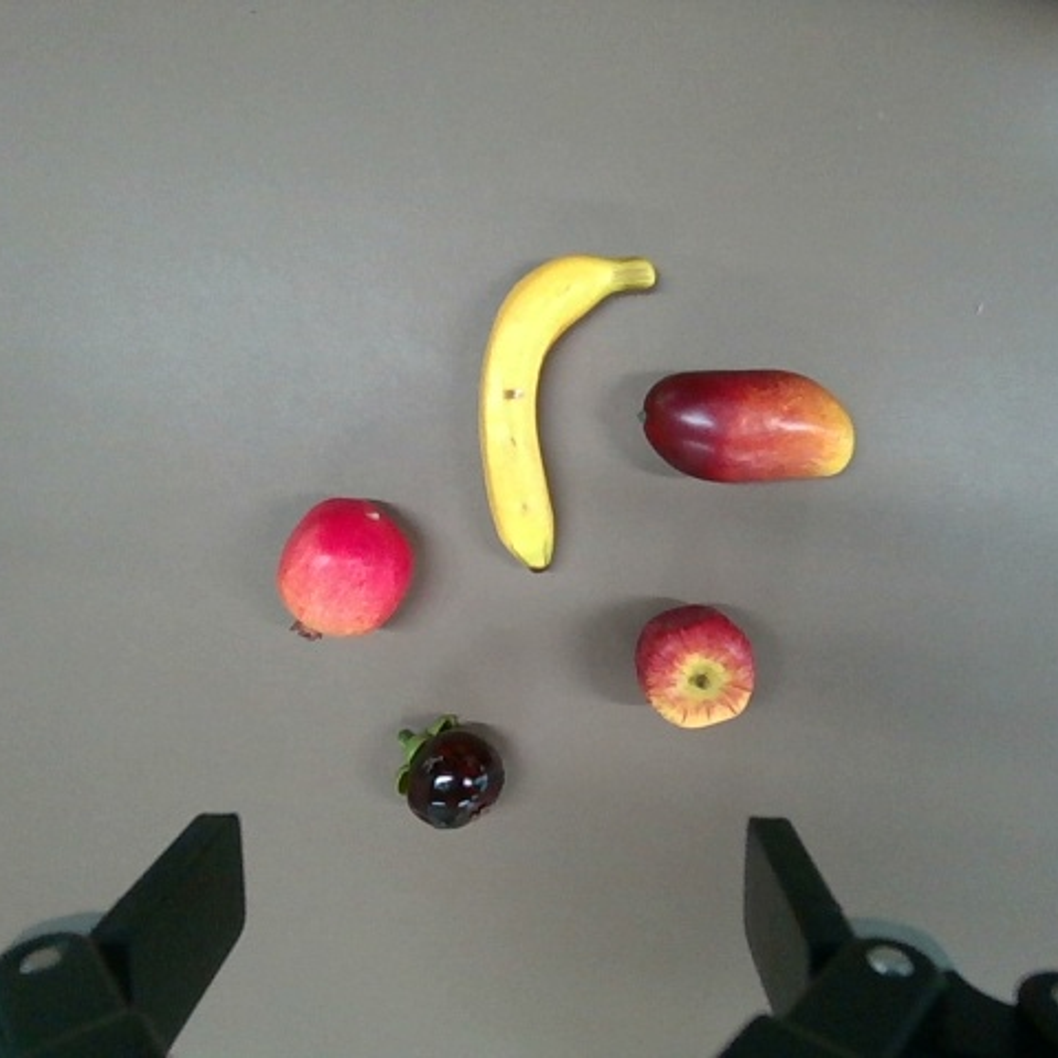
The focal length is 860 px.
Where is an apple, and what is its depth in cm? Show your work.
Location: (695, 655)
Edge pixels: (685, 605), (705, 726)
Size in pixels = √((705 − 685)² + (726 − 605)²) = 123 px
True size ≈ 7.1 cm
Depth = focal length × true size / size in pixels = 860 × 7.1 / 123 = 49.6 cm
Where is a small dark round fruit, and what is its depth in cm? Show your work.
Location: (455, 770)
Edge pixels: (416, 815), (488, 743)
Size in pixels = √((488 − 416)² + (815 − 743)²) = 102 px
True size ≈ 6.0 cm
Depth = focal length × true size / size in pixels = 860 × 6.0 / 102 = 50.6 cm
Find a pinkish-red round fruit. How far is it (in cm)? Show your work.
Location: (347, 560)
Edge pixels: (344, 499), (344, 635)
Size in pixels = 635 − 499 = 136 px
True size ≈ 7.8 cm
Depth = focal length × true size / size in pixels = 860 × 7.8 / 136 = 49.3 cm
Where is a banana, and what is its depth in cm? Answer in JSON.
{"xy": [556, 296], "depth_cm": 48.4}
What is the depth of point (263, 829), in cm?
56.5
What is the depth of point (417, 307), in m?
0.52
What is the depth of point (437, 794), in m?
0.51
